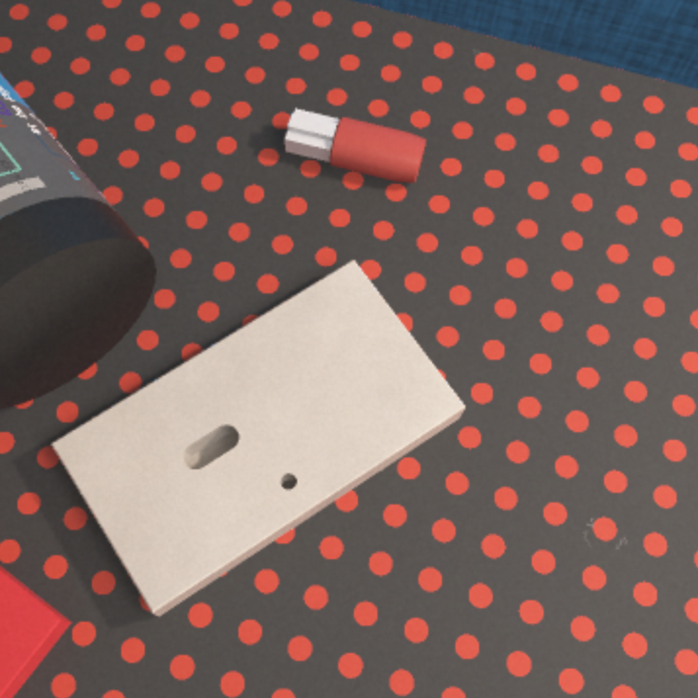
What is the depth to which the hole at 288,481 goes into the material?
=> 0.3 inches
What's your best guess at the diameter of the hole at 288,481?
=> 0.2 inches
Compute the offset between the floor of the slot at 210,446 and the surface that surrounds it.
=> 0.4 inches
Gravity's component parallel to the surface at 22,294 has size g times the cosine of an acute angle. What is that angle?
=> 0°
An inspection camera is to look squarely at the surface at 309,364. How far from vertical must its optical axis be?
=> 0°
